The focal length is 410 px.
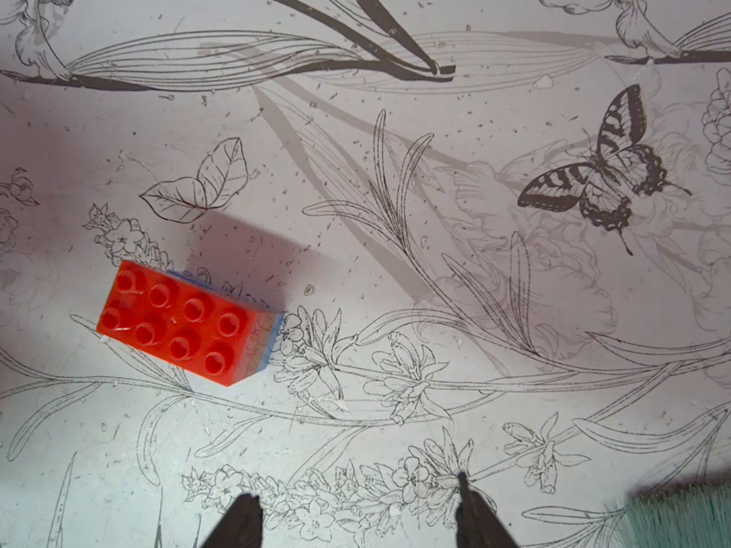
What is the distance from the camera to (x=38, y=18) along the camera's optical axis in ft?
0.83

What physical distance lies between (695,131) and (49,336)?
0.38 meters

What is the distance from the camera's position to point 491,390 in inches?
8.87

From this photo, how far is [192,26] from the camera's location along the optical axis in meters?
0.25

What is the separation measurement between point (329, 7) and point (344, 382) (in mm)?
204

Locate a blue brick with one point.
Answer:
(269, 330)

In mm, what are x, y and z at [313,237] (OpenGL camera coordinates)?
(-30, 19, -235)

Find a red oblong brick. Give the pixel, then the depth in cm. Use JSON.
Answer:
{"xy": [176, 319], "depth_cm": 17.5}

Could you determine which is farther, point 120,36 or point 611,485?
point 120,36

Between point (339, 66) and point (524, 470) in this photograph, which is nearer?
point (524, 470)

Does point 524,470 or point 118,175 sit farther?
point 118,175

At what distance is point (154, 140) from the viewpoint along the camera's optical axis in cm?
24.3

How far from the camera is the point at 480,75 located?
0.791 ft

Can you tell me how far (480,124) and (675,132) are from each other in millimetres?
107

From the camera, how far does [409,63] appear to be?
24.3cm

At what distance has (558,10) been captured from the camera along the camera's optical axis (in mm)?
243

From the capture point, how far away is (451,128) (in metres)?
0.24

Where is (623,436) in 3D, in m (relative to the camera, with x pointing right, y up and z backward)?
(0.137, -0.081, -0.221)

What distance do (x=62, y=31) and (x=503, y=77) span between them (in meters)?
0.27
